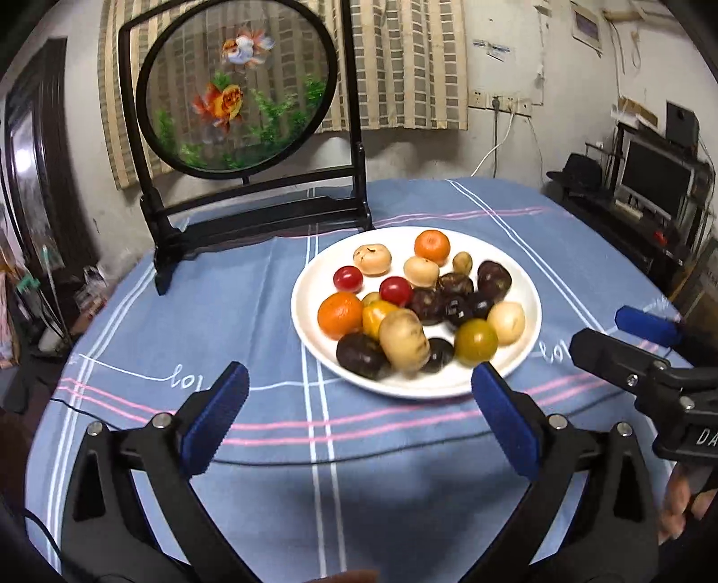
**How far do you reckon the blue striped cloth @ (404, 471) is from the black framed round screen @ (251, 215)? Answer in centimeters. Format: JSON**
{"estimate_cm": 39.3}

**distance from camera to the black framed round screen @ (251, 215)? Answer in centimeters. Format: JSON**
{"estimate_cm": 40.1}

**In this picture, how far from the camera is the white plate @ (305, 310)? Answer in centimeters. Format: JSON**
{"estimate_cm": 26.9}

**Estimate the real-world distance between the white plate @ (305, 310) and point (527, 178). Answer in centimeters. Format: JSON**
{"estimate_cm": 128.0}

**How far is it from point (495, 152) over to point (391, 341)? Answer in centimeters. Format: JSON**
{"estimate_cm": 114.3}

